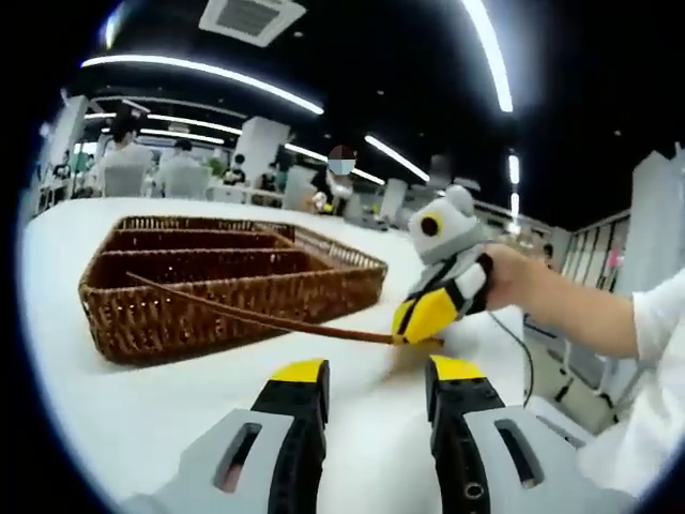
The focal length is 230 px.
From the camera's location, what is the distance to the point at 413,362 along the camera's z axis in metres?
0.19

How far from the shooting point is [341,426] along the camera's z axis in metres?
0.10

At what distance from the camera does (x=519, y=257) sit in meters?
0.23

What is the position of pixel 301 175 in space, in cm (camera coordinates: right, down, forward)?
(-49.1, -66.6, 154.8)

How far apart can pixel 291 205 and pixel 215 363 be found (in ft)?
5.26

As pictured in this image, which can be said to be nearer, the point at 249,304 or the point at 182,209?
the point at 249,304

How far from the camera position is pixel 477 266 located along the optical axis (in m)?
0.19

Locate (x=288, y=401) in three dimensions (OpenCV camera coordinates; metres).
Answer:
(-0.031, 0.053, 0.073)

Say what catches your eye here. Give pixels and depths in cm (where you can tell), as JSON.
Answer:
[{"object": "long thin brown utensil", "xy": [257, 317], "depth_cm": 11.6}, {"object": "white table", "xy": [139, 418]}, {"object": "wicker basket", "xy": [214, 284], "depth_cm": 12.5}]

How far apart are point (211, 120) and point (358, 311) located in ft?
16.39

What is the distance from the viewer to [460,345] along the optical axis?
0.24 metres

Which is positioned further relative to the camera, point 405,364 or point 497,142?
point 497,142

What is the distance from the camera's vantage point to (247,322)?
15.5 cm

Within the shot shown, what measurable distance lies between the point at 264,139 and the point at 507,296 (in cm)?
457.2

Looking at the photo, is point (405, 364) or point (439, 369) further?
point (405, 364)

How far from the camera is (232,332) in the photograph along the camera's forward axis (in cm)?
14.5

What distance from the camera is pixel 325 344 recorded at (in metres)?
0.18

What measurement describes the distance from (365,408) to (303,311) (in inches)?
4.27
